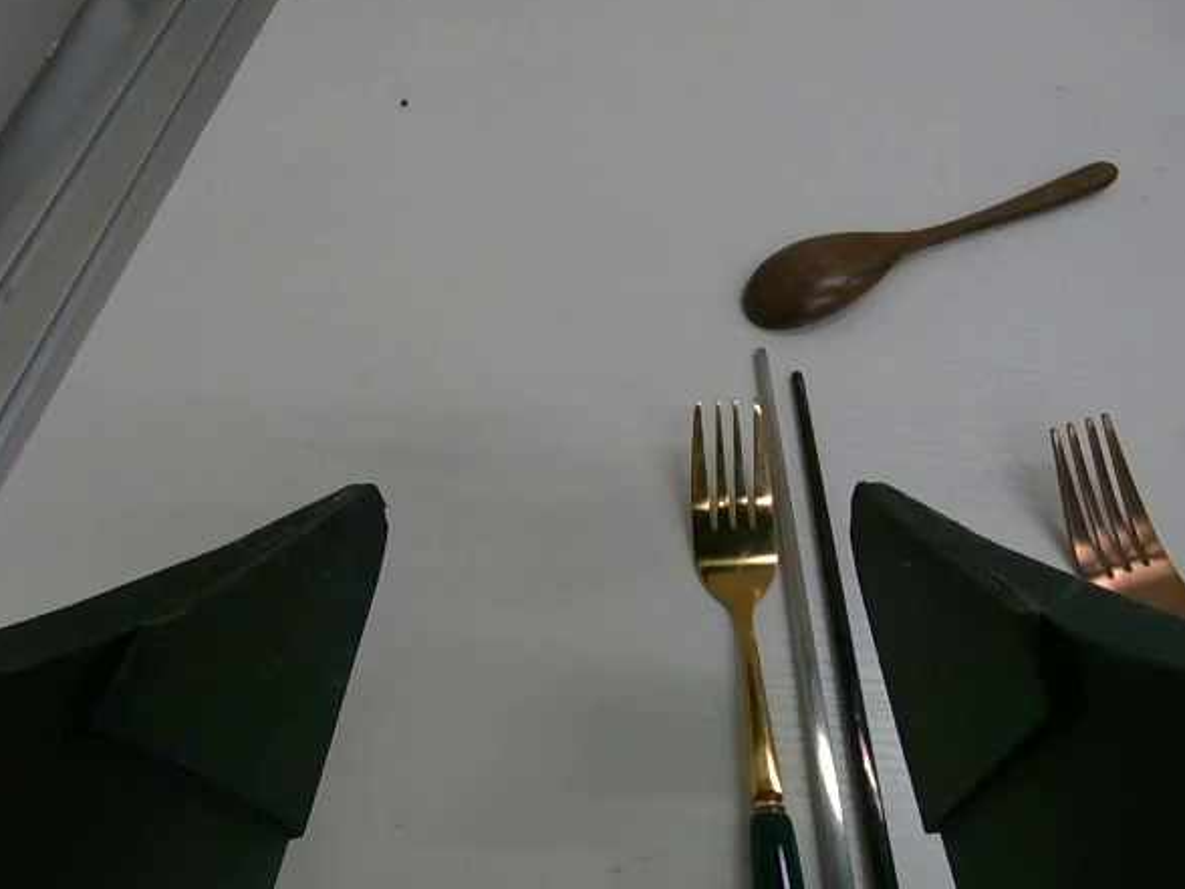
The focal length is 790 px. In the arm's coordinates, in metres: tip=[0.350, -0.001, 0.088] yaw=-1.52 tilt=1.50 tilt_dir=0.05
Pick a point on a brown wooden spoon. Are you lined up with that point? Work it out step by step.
Brown wooden spoon: pixel (813, 275)
Where the gripper would land if it went straight down: (623, 644)
Gap right in the picture ≈ 0.064 m
Gap up in the picture ≈ 0.123 m
Picture right, in the arm's axes = (cos(yaw), sin(yaw)) = (cos(-1.52), sin(-1.52)) = (0.051, -0.999)
Picture up, in the arm's axes = (-sin(yaw), cos(yaw)) = (0.999, 0.051)
Move = gap right · picture right + gap up · picture up = 0.064 · (0.051, -0.999) + 0.123 · (0.999, 0.051) = (0.126, -0.058) m
New position = tip + move = (0.350, -0.001) + (0.126, -0.058) = (0.476, -0.059) m
Length of the move = √(0.126² + (-0.058)²) = 0.139 m
Lined up (within 0.02 m)? 0.139 ≥ 0.02, so no
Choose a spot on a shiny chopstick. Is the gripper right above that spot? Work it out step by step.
Shiny chopstick: pixel (871, 819)
Where the gripper would land if it went straight down: (623, 644)
Gap right in the picture ≈ 0.061 m
Gap up in the picture ≈ -0.043 m
Picture right, in the arm's axes = (cos(yaw), sin(yaw)) = (cos(-1.52), sin(-1.52)) = (0.051, -0.999)
Picture up, in the arm's axes = (-sin(yaw), cos(yaw)) = (0.999, 0.051)
Move = gap right · picture right + gap up · picture up = 0.061 · (0.051, -0.999) + (-0.043) · (0.999, 0.051) = (-0.040, -0.063) m
New position = tip + move = (0.350, -0.001) + (-0.040, -0.063) = (0.310, -0.064) m
Length of the move = √((-0.040)² + (-0.063)²) = 0.075 m
Lined up (within 0.02 m)? 0.075 ≥ 0.02, so no
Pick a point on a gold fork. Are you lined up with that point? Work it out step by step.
Gold fork: pixel (1117, 551)
Where the gripper would land if it went straight down: (623, 644)
Gap right in the picture ≈ 0.140 m
Gap up in the picture ≈ 0.024 m
Picture right, in the arm's axes = (cos(yaw), sin(yaw)) = (cos(-1.52), sin(-1.52)) = (0.051, -0.999)
Picture up, in the arm's axes = (-sin(yaw), cos(yaw)) = (0.999, 0.051)
Move = gap right · picture right + gap up · picture up = 0.140 · (0.051, -0.999) + 0.024 · (0.999, 0.051) = (0.031, -0.139) m
New position = tip + move = (0.350, -0.001) + (0.031, -0.139) = (0.381, -0.140) m
Length of the move = √(0.031² + (-0.139)²) = 0.142 m
Lined up (within 0.02 m)? 0.142 ≥ 0.02, so no
